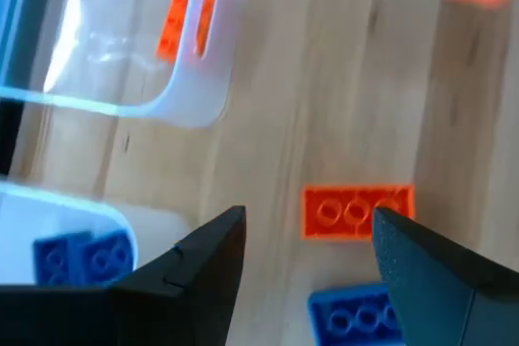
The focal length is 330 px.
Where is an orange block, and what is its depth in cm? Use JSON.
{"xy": [337, 209], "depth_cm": 19.9}
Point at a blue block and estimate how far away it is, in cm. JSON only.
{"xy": [56, 263], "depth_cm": 22.8}
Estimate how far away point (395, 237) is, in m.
0.090
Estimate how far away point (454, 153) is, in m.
0.206
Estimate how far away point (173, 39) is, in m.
0.229
